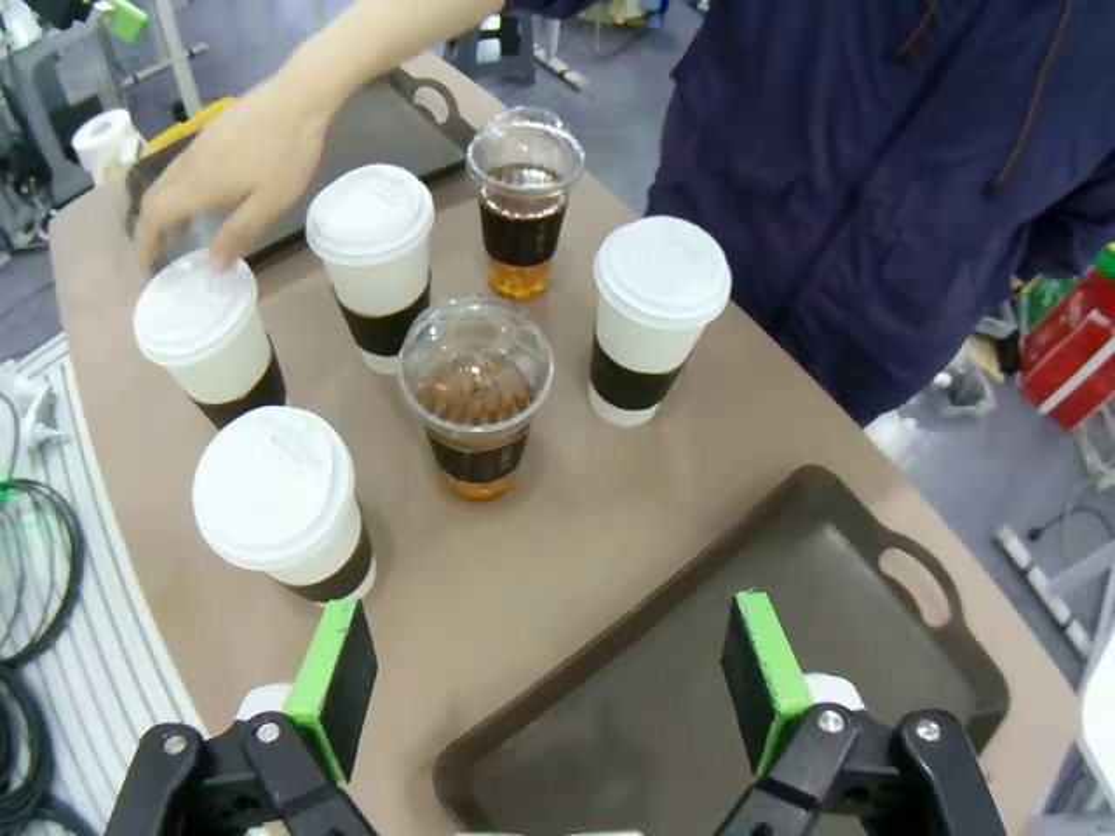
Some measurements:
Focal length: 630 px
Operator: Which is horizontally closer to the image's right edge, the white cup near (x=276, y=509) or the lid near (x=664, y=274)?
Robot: the lid
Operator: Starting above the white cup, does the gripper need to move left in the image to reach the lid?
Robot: no
